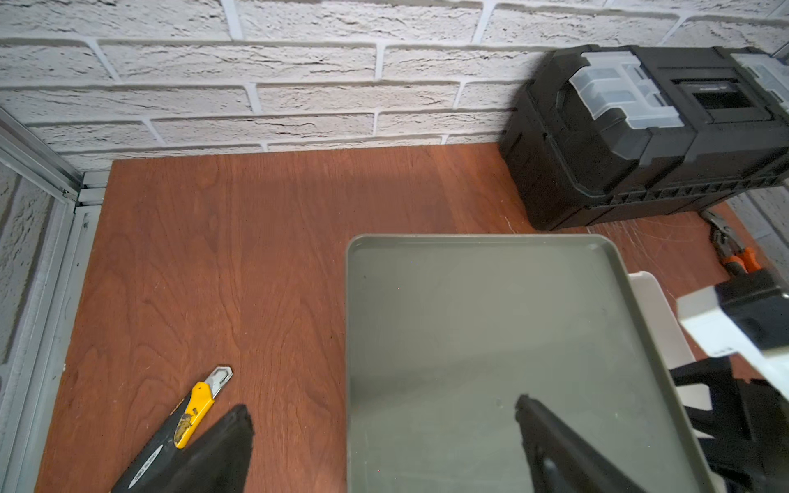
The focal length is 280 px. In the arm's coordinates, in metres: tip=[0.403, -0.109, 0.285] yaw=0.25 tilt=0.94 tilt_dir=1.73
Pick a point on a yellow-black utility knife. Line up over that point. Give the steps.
Yellow-black utility knife: at (194, 412)
Spot straight below the gripper: (360, 404)
Offset right in the picture ≈ -0.181 m
Offset up in the picture ≈ -0.006 m
Picture right, in the arm's axes = (cos(yaw), sin(yaw)) = (cos(0.25), sin(0.25)) = (0.969, 0.247)
Picture up, in the arm's axes = (-sin(yaw), cos(yaw)) = (-0.247, 0.969)
Move = offset right × picture right + offset up × picture up = -0.181 × (0.969, 0.247) + (-0.006) × (-0.247, 0.969) = (-0.174, -0.051) m
Target = tip + move = (0.403, -0.109) + (-0.174, -0.051) = (0.229, -0.160) m
Distance to move = √((-0.174)² + (-0.051)²) = 0.181 m
Lined up already (within 0.02 m)? 0.181 ≥ 0.02, so no
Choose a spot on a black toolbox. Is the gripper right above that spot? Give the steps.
Black toolbox: at (640, 128)
Spot straight below the gripper: (360, 404)
Offset right in the picture ≈ 0.314 m
Offset up in the picture ≈ 0.276 m
Picture right, in the arm's axes = (cos(yaw), sin(yaw)) = (cos(0.25), sin(0.25)) = (0.969, 0.247)
Picture up, in the arm's axes = (-sin(yaw), cos(yaw)) = (-0.247, 0.969)
Move = offset right × picture right + offset up × picture up = 0.314 × (0.969, 0.247) + 0.276 × (-0.247, 0.969) = (0.236, 0.345) m
Target = tip + move = (0.403, -0.109) + (0.236, 0.345) = (0.639, 0.236) m
Distance to move = √(0.236² + 0.345²) = 0.418 m
Lined up (within 0.02 m)? 0.418 ≥ 0.02, so no
